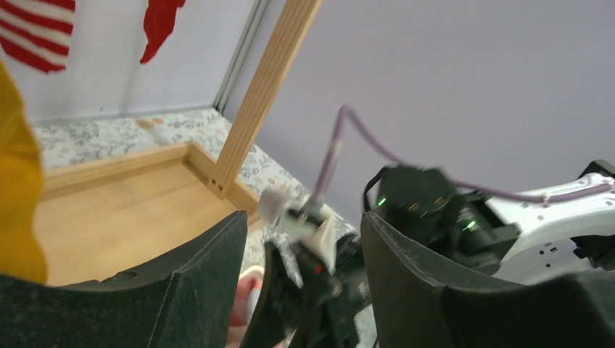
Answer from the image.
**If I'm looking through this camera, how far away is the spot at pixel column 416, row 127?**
29.8 inches.

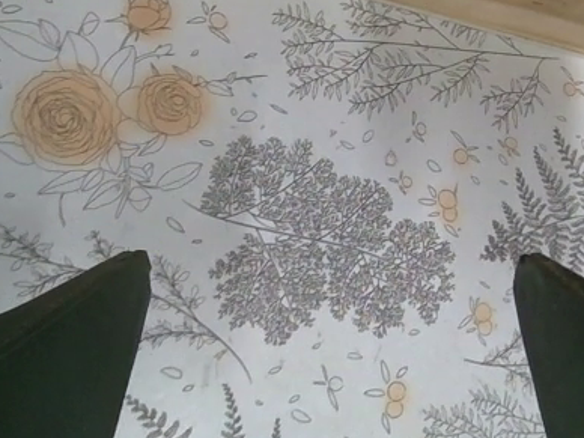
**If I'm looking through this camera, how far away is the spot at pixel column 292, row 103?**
11.5 inches.

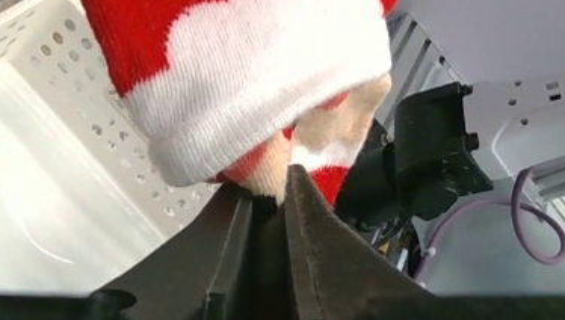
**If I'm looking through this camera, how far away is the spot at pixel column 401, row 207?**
22.0 inches.

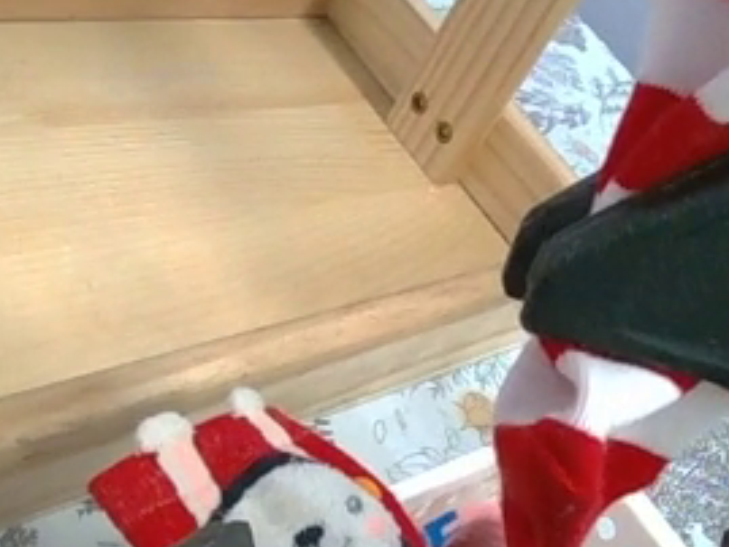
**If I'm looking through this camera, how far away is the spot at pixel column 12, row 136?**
19.0 inches.

